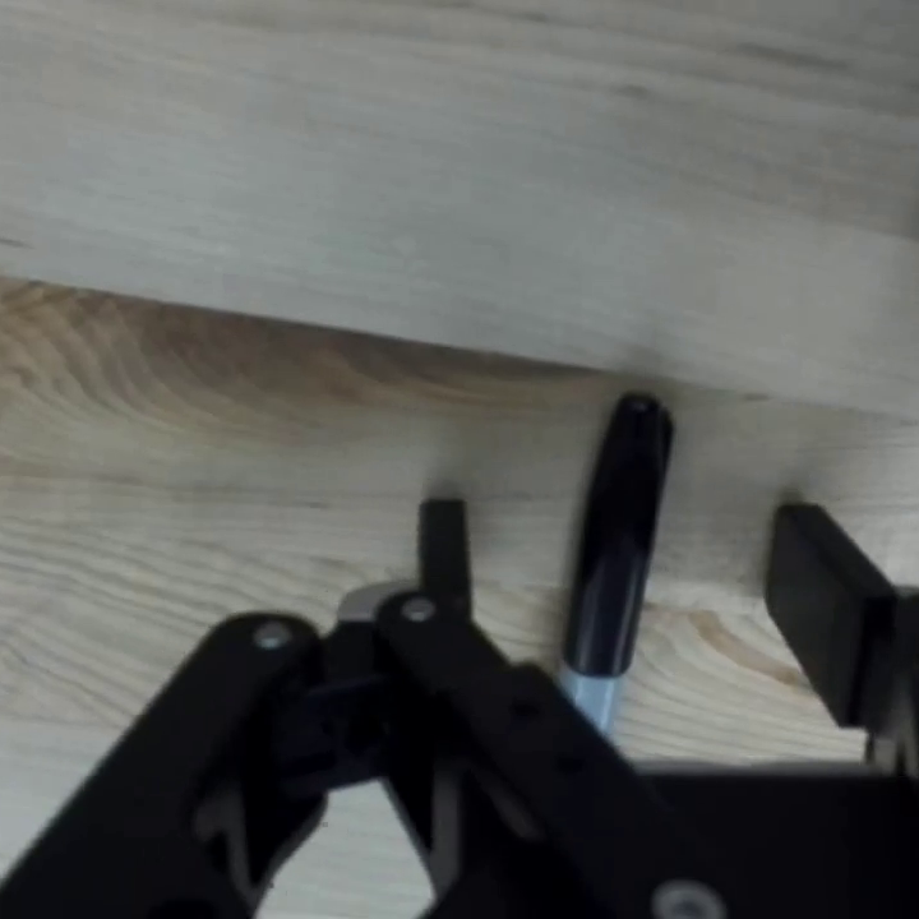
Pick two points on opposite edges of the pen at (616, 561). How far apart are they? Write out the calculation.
Physical span ≈ 1.3 cm
Opposite edges: (576, 554), (650, 568)
Span in pixels = √((650 − 576)² + (568 − 554)²) = 75 px
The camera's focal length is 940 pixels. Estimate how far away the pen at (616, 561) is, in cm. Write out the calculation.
Distance = focal length × physical span / span in pixels = 940 × 1.3 / 75 = 16.3 cm
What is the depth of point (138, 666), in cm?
17.5
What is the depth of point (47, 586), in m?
0.168
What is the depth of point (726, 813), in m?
0.090
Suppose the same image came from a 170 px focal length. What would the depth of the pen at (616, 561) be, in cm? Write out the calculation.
Distance = focal length × physical span / span in pixels = 170 × 1.3 / 75 = 2.9 cm
